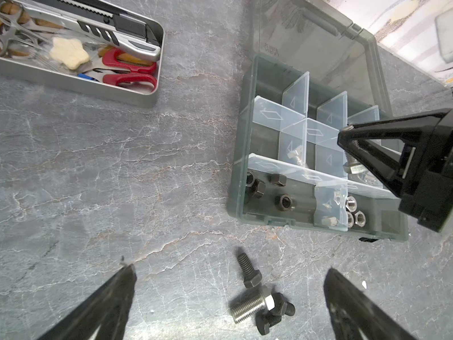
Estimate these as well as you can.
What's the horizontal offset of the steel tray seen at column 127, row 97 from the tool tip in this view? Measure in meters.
It's 0.104 m to the left.
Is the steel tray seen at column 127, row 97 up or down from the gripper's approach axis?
In gripper coordinates, the vertical direction toward the steel tray seen at column 127, row 97 is up.
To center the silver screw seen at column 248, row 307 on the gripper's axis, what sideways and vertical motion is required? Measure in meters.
It's 0.024 m to the right and 0.143 m down in the gripper's frame.
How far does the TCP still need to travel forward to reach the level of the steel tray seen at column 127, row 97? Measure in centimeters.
Around 14.6 cm to go.
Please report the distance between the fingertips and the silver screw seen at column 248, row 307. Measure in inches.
It measures 6.3 in.
